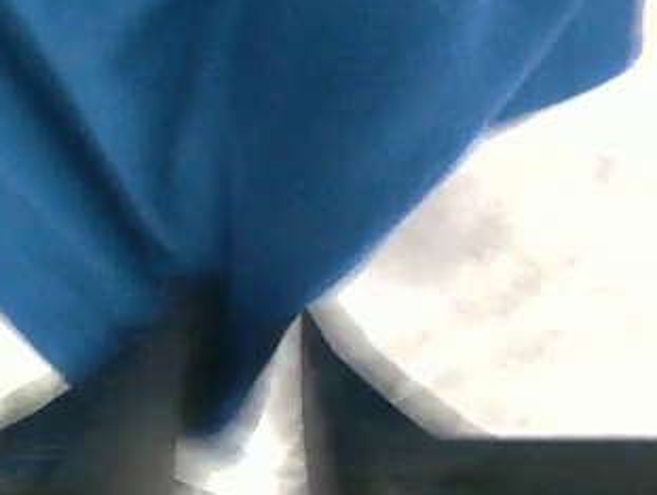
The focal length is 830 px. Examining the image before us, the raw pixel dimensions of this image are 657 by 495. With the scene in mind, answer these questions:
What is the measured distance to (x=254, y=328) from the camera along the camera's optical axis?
0.165m

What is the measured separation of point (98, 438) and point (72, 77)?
100 mm

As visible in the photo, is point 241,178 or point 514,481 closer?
point 514,481

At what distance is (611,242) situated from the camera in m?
0.274

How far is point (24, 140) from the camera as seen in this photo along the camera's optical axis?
164 mm

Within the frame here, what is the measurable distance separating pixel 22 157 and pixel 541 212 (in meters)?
0.157

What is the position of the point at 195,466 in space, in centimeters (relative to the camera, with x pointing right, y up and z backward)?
(-4.7, -7.6, -29.2)

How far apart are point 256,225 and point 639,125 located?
13.4cm

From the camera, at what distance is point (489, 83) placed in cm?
18.3

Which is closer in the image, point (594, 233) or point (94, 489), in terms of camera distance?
point (94, 489)

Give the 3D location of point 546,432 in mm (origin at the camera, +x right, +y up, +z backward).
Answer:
(84, -71, -333)

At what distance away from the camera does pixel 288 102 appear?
17.0 centimetres

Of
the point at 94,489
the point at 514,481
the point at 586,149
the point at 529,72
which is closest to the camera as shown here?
the point at 514,481

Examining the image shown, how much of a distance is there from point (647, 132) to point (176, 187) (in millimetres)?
148

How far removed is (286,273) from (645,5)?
0.125 m

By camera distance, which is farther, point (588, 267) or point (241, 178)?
point (588, 267)

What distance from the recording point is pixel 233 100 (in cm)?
17.1

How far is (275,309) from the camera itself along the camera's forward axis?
166 mm

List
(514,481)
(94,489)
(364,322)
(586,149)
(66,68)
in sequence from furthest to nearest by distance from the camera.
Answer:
(364,322) > (586,149) > (66,68) > (94,489) > (514,481)

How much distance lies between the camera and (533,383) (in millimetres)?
311

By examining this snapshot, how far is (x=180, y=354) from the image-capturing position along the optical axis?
14.5cm

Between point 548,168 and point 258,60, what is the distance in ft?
0.363

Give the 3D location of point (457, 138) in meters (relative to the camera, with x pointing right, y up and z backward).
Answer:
(0.028, 0.024, -0.182)
